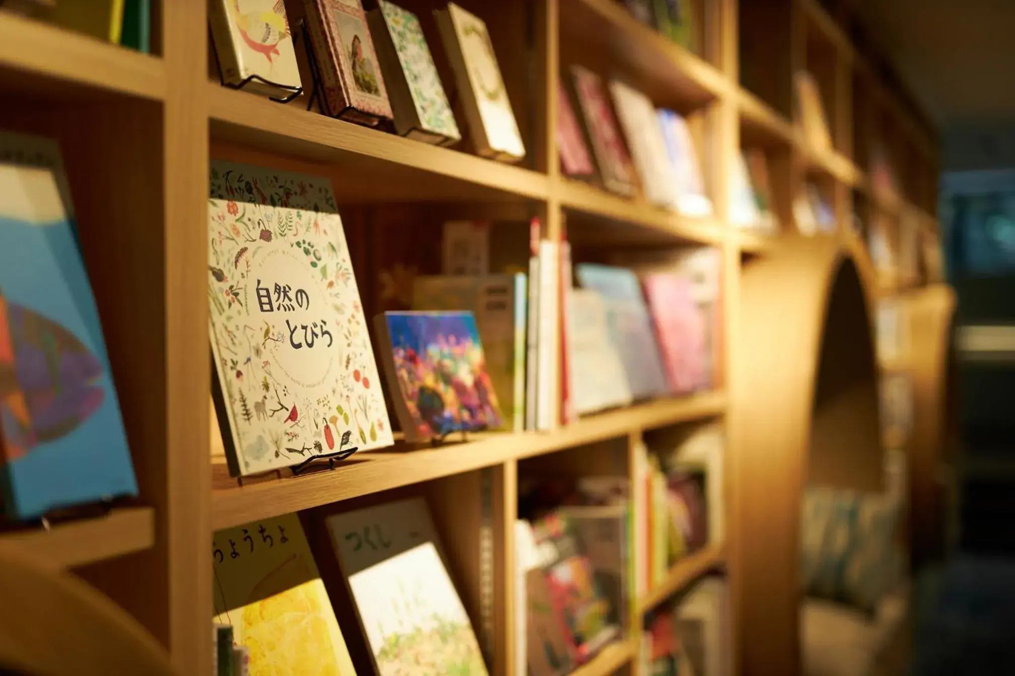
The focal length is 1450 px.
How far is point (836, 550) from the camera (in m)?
2.77
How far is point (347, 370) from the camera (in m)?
1.50
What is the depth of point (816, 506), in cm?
284.6
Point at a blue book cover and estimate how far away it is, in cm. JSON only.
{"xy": [627, 326], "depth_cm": 208.5}
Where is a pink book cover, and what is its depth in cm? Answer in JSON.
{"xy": [604, 133], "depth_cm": 201.1}
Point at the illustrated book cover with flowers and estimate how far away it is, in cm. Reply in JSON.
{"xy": [287, 323], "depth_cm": 145.2}
